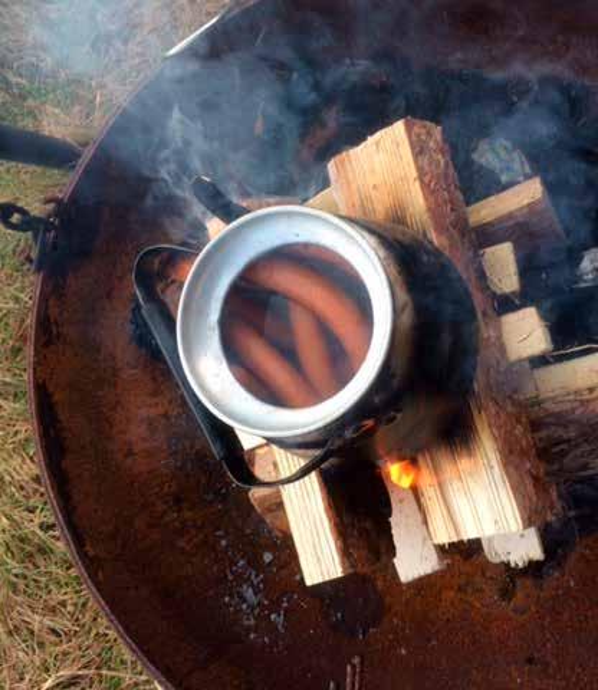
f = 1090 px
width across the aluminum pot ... 19.0cm
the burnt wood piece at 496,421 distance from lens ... 80.2cm
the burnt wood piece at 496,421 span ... 31.8cm
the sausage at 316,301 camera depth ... 70.0cm
